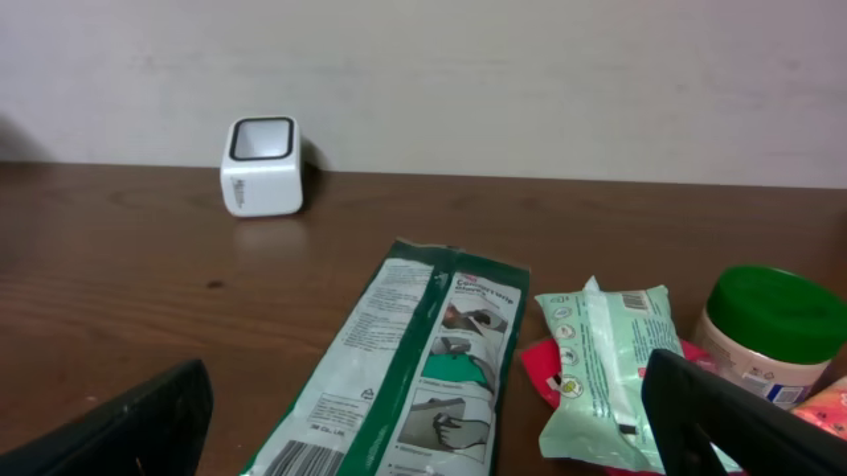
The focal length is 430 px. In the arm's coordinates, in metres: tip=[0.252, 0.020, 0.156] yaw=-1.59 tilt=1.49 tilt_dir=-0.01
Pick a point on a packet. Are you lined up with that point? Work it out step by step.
Packet: at (392, 414)
Spot straight below the gripper: below the picture
Error right in the picture: about -0.020 m
Error up in the picture: about 0.110 m
Picture right, in the arm's axes = (cos(yaw), sin(yaw)) = (cos(-1.59), sin(-1.59)) = (-0.019, -1.000)
Picture up, in the arm's axes = (-sin(yaw), cos(yaw)) = (1.000, -0.019)
Move = error right * picture right + error up * picture up = -0.020 * (-0.019, -1.000) + 0.110 * (1.000, -0.019) = (0.110, 0.018) m
New position = tip + move = (0.252, 0.020) + (0.110, 0.018) = (0.362, 0.038) m
Distance to move = sqrt(0.110^2 + 0.018^2) = 0.111 m
Lined up (within 0.02 m)? 0.111 >= 0.02, so no
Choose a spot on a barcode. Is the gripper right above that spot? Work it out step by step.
Barcode: at (319, 456)
Spot straight below the gripper: below the picture
Error right in the picture: about -0.059 m
Error up in the picture: about 0.083 m
Picture right, in the arm's axes = (cos(yaw), sin(yaw)) = (cos(-1.59), sin(-1.59)) = (-0.019, -1.000)
Picture up, in the arm's axes = (-sin(yaw), cos(yaw)) = (1.000, -0.019)
Move = error right * picture right + error up * picture up = -0.059 * (-0.019, -1.000) + 0.083 * (1.000, -0.019) = (0.084, 0.057) m
New position = tip + move = (0.252, 0.020) + (0.084, 0.057) = (0.336, 0.077) m
Distance to move = sqrt(0.084^2 + 0.057^2) = 0.102 m
Lined up (within 0.02 m)? 0.102 >= 0.02, so no
